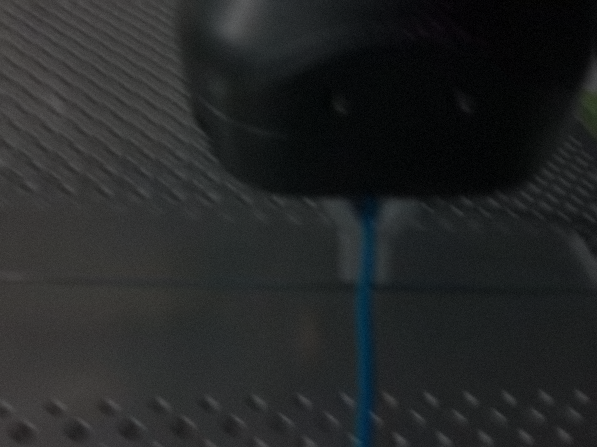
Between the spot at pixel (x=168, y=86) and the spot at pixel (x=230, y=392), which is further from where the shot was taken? The spot at pixel (x=168, y=86), by depth.
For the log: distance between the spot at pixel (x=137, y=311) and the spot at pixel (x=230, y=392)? roughly 6.2 cm
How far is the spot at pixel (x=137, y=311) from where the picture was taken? Approximately 27.2 cm.
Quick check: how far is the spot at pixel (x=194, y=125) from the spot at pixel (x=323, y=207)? I'd say 11.4 cm.
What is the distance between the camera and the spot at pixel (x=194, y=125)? The camera is 40.0 cm from the spot at pixel (x=194, y=125).
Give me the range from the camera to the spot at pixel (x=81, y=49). I'd estimate 45.4 cm.
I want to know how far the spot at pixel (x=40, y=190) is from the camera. Around 32.6 cm.
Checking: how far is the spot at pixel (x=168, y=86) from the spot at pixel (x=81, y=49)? ~7.9 cm
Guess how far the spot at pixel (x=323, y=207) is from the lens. 35.4 cm or so.
